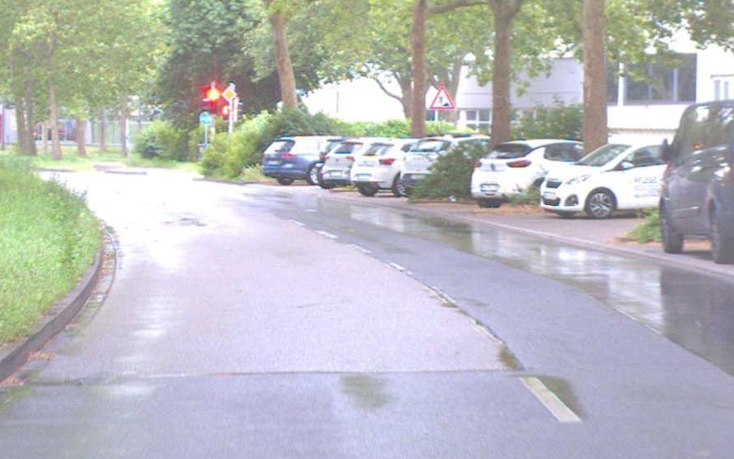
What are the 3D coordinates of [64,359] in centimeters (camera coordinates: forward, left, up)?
(2070, 220, -94)

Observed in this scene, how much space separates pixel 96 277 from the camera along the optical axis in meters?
27.5

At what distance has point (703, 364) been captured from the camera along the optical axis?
1952 cm

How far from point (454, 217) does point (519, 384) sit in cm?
4449

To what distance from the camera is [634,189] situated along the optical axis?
52.4m

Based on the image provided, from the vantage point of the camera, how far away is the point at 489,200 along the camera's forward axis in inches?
2425

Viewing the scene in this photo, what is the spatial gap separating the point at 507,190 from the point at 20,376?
127 feet

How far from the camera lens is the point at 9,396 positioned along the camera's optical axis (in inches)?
705

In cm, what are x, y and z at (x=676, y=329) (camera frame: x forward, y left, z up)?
(2286, -250, -80)

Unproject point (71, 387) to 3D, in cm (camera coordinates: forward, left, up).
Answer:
(1877, 195, -103)

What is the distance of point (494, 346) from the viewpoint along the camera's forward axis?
2107 centimetres

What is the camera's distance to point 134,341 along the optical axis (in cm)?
2255

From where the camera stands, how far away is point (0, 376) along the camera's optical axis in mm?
17715

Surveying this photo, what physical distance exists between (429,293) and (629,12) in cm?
4173

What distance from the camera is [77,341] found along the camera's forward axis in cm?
2252

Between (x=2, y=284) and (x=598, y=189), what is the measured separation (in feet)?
97.6

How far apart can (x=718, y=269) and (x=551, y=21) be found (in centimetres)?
4676
